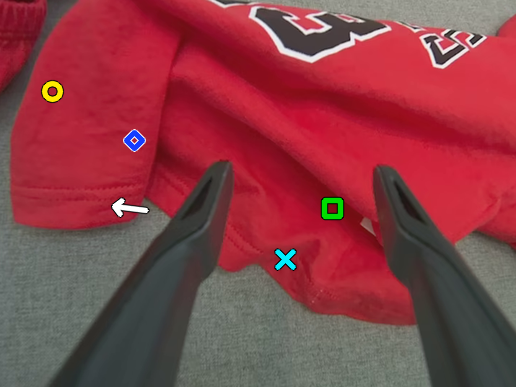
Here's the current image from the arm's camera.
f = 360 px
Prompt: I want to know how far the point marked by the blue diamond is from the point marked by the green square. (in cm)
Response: around 9.3cm

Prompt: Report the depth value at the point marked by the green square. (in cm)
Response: around 16.8cm

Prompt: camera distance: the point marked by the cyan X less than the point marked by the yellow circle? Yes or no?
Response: no

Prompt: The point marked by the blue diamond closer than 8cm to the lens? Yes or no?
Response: no

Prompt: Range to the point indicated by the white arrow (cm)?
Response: around 15.3cm

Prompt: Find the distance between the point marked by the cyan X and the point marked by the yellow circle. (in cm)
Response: around 12.0cm

